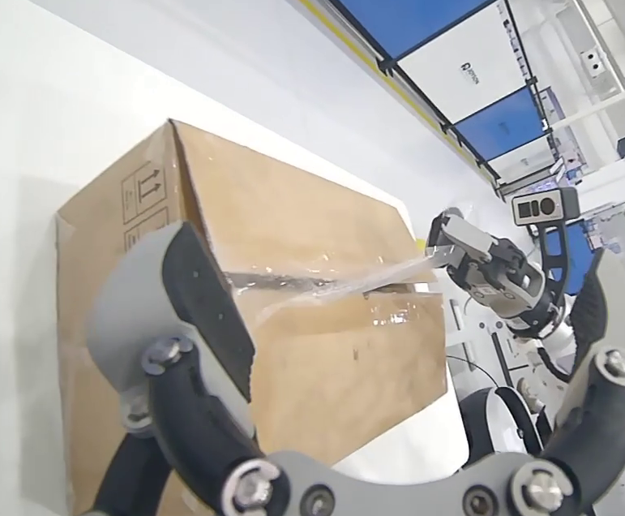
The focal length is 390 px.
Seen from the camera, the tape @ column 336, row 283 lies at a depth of 32.1 cm.
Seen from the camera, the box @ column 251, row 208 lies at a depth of 29.1 cm.
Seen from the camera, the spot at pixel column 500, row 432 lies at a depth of 176.4 cm.
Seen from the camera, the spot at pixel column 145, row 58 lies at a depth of 136.7 cm.
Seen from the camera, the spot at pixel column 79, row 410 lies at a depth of 30.7 cm.
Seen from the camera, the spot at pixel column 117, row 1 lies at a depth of 134.3 cm.
